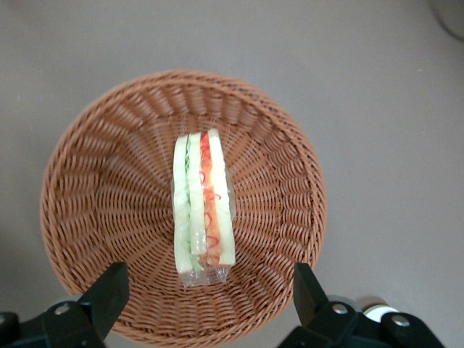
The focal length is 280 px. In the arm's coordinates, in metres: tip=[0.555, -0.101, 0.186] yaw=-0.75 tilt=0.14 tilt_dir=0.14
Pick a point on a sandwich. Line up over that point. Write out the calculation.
Sandwich: at (203, 206)
Going straight down, the gripper lands at: (211, 239)
Gap right in the picture ≈ -0.006 m
Gap up in the picture ≈ 0.024 m
Picture right, in the arm's axes = (cos(yaw), sin(yaw)) = (cos(-0.75), sin(-0.75)) = (0.732, -0.682)
Picture up, in the arm's axes = (-sin(yaw), cos(yaw)) = (0.682, 0.732)
Move = gap right * picture right + gap up * picture up = -0.006 * (0.732, -0.682) + 0.024 * (0.682, 0.732) = (0.012, 0.022) m
New position = tip + move = (0.555, -0.101) + (0.012, 0.022) = (0.567, -0.079) m
Length of the move = sqrt(0.012^2 + 0.022^2) = 0.025 m
Lined up already (within 0.02 m)? 0.025 >= 0.02, so no
